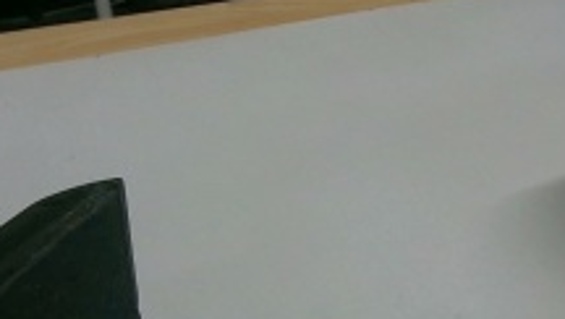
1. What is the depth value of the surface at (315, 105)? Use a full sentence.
From where the picture was taken, the surface at (315, 105) is about 32.7 centimeters away.
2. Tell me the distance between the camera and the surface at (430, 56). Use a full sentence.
The distance between the lens and the surface at (430, 56) is 37.8 centimeters.
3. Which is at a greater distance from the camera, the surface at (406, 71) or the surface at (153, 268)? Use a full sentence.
Looking at the surface at (406, 71) and the surface at (153, 268), the one further back is the surface at (406, 71).
